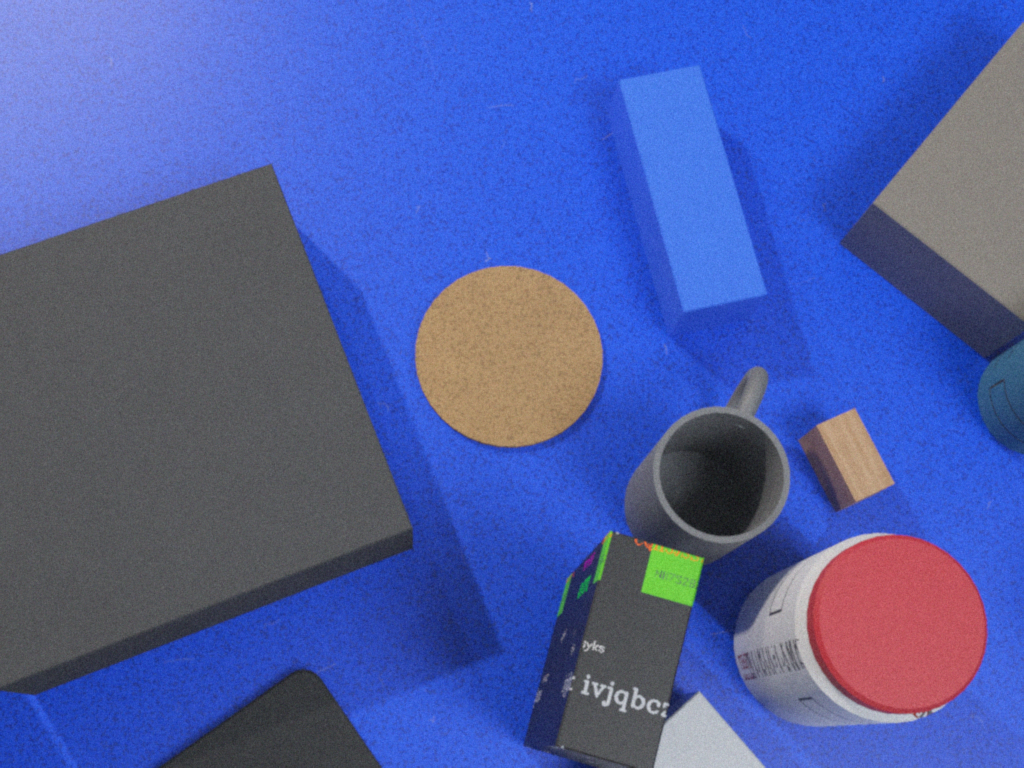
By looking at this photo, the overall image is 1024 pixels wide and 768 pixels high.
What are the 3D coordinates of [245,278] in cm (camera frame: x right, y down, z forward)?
(-13.2, -5.2, 68.3)

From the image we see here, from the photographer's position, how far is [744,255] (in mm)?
729

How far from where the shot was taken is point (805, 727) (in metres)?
0.714

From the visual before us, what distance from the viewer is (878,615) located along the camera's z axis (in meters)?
0.585

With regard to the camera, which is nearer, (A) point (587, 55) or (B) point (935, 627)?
(B) point (935, 627)

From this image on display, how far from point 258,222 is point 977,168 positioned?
0.378 meters

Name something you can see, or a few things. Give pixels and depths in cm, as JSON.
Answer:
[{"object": "jar", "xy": [862, 634], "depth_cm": 58.3}, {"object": "box", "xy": [615, 654], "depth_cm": 55.0}]

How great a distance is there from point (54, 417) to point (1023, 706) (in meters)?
0.514

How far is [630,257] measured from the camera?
77.3cm

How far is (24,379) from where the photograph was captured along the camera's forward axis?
0.663m

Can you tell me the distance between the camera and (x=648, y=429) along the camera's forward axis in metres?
0.749

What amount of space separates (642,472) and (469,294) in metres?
0.147

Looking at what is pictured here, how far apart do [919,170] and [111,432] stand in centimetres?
43.5

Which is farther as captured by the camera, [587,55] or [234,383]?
[587,55]

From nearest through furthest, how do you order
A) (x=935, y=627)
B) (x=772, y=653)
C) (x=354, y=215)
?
(x=935, y=627) < (x=772, y=653) < (x=354, y=215)

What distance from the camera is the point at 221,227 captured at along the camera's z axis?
689 millimetres

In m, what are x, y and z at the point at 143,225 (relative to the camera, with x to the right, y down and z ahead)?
(-0.183, -0.079, 0.687)

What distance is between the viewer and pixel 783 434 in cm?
75.3
